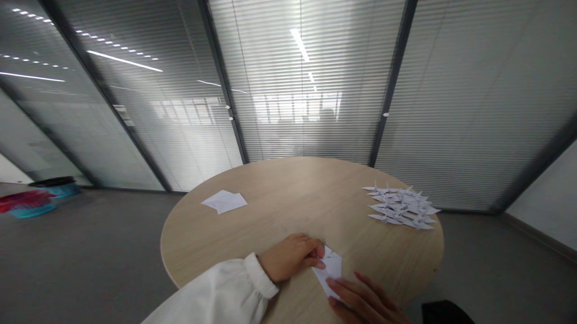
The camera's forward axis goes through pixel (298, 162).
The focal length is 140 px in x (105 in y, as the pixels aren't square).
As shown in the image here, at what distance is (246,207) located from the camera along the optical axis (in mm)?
461

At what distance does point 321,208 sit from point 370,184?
10.16 inches

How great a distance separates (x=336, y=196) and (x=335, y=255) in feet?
0.79

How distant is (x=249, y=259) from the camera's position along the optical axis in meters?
0.23

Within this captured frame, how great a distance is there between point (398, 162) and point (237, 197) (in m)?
1.14

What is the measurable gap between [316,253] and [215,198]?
39.1cm

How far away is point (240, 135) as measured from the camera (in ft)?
3.97

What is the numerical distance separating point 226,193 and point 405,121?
1.21 meters

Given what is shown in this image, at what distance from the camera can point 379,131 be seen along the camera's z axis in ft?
3.36

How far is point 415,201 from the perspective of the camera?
0.45 meters

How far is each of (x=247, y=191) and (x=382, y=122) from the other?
103.3 cm

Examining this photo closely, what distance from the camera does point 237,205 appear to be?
1.530ft

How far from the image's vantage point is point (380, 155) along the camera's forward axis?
111.5 centimetres

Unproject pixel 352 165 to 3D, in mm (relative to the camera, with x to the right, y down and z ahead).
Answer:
(294, 20, 788)

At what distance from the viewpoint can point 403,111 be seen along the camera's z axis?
37.44 inches

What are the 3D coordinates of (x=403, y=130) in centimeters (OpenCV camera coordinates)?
(73.1, -29.6, 100.5)

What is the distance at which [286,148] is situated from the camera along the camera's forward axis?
7.247ft

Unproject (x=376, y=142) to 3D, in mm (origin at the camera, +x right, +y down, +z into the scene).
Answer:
(583, -203, 1075)
